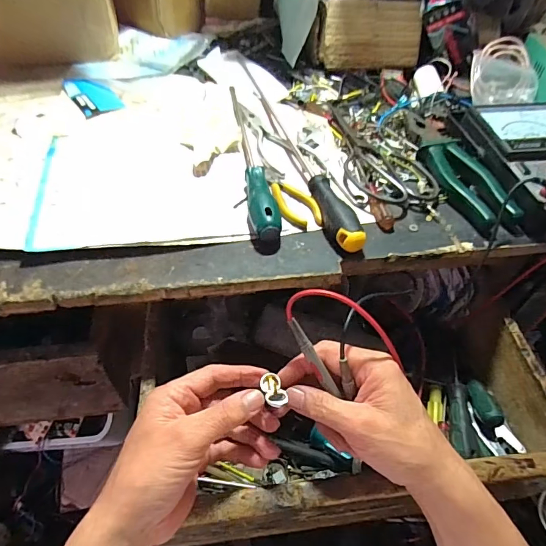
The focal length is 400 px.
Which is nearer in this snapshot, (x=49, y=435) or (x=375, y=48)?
(x=375, y=48)

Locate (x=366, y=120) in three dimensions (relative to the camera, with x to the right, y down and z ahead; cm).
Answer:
(12.2, -19.9, 52.6)

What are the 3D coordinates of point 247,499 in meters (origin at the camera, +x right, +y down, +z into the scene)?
(-0.020, 0.177, 0.316)

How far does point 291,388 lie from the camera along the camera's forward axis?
322 mm

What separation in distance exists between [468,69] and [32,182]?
55.9 centimetres

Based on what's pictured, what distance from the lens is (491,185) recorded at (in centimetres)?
42.9

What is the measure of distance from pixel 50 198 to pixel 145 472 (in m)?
0.277

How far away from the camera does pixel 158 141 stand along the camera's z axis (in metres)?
0.468

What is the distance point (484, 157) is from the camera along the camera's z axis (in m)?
0.445

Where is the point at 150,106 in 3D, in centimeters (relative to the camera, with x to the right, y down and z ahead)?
(-16.0, -21.8, 52.9)

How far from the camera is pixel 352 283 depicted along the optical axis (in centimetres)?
53.6

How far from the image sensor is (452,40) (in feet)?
1.813

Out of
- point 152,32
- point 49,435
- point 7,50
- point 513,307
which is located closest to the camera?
point 513,307

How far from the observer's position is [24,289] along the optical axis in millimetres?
335

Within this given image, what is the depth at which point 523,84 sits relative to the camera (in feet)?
1.766

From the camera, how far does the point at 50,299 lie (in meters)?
0.333

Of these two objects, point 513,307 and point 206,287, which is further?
point 513,307

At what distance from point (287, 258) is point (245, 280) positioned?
4.6 centimetres

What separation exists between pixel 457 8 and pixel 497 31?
15.2 centimetres

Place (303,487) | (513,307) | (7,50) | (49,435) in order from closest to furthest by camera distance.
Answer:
1. (303,487)
2. (513,307)
3. (7,50)
4. (49,435)

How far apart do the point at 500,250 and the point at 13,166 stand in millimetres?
514

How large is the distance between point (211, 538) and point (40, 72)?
0.629 metres
